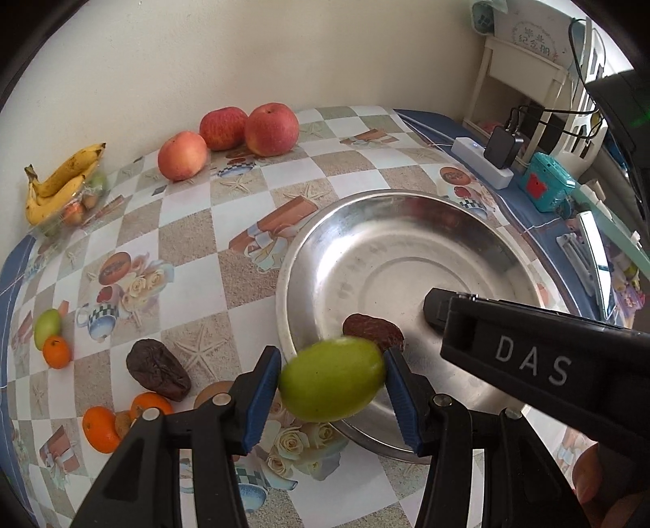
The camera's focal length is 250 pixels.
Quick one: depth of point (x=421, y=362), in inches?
7
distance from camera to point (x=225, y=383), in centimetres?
16
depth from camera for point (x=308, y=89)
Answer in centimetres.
36
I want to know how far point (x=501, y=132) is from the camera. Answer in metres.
0.25
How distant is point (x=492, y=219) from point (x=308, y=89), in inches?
15
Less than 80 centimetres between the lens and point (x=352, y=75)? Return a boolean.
true
